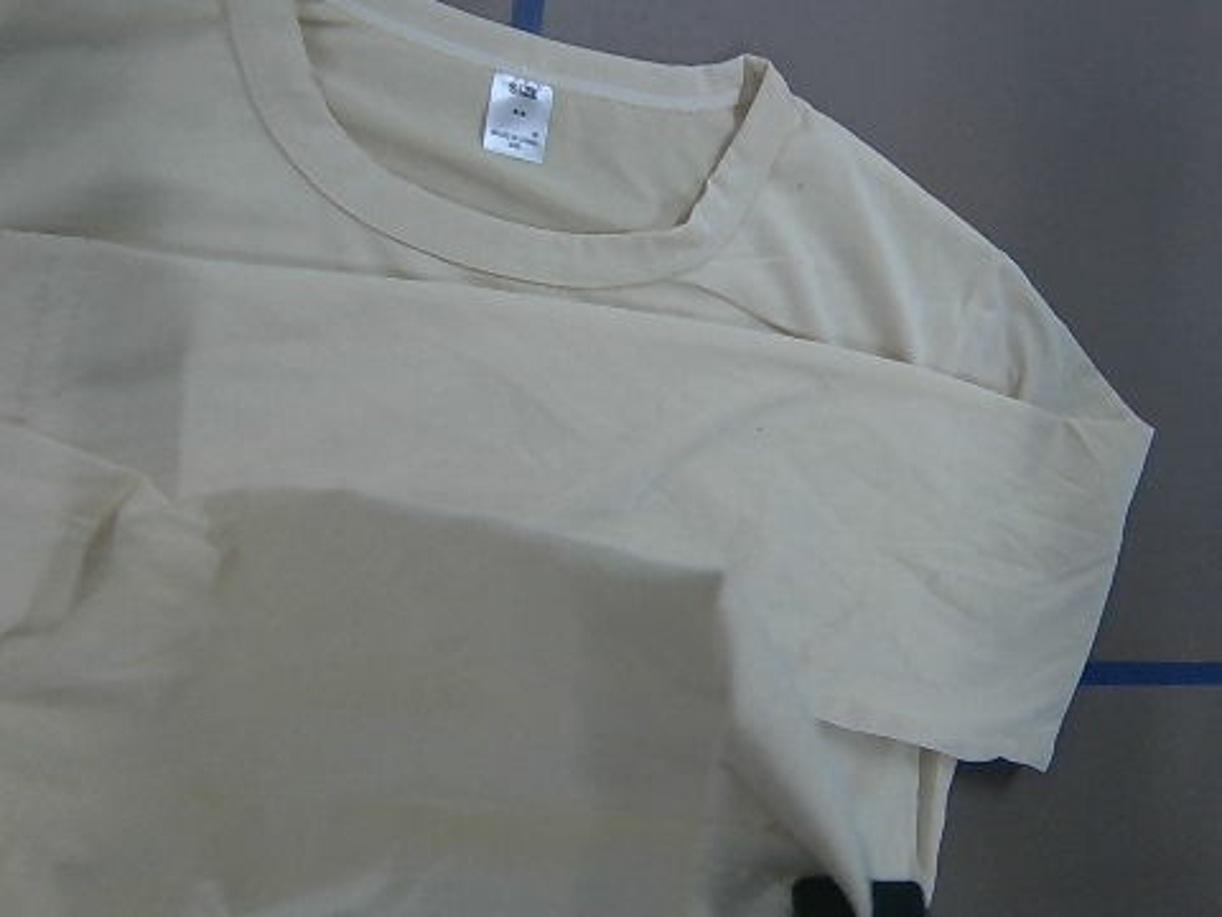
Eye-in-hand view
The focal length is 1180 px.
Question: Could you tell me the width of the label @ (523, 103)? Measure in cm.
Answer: 2.0 cm

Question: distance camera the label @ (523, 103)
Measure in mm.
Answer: 380 mm

